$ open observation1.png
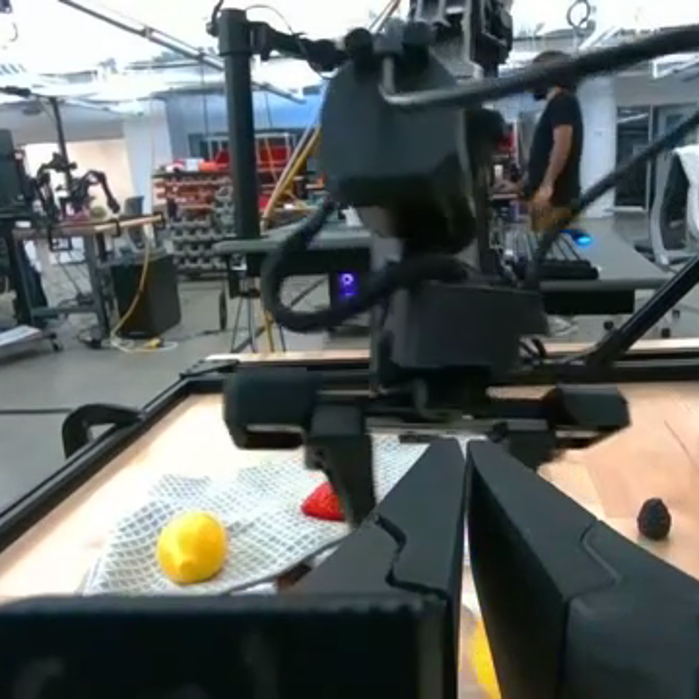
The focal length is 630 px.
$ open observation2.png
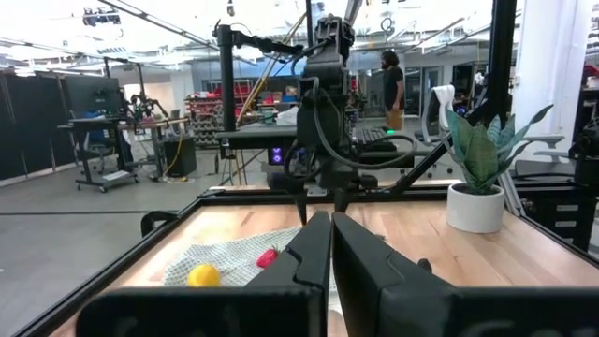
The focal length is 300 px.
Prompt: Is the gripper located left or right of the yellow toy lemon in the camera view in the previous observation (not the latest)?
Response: right

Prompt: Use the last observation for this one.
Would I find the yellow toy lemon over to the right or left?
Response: left

